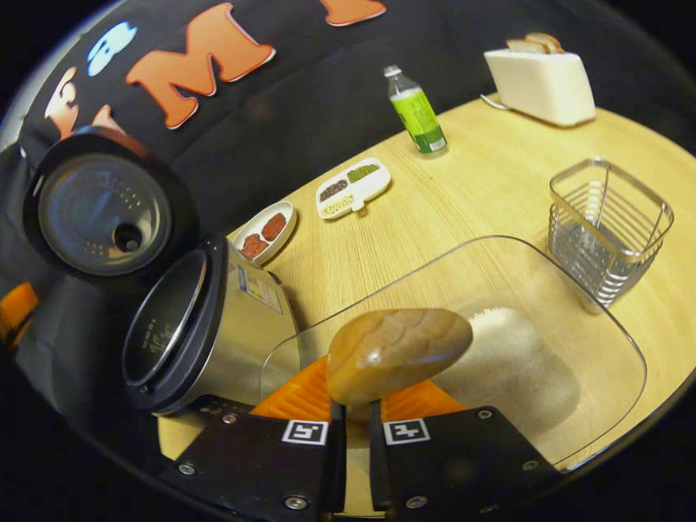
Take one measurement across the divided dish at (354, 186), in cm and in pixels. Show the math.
Real span ~ 16.4 cm
Edges: (316, 211), (387, 169)
Span in the image = sqrt((387 - 316)**2 + (211 - 169)**2) = 82 px
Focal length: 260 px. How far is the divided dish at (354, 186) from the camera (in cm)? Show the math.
Distance = focal length * real span / span in the image = 260 * 16.4 / 82 = 52.0 cm
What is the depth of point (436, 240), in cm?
30.0
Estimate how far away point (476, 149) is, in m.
0.388
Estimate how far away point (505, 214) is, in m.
0.266
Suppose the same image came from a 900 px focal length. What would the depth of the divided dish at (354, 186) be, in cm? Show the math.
Distance = focal length * real span / span in the image = 900 * 16.4 / 82 = 180.0 cm
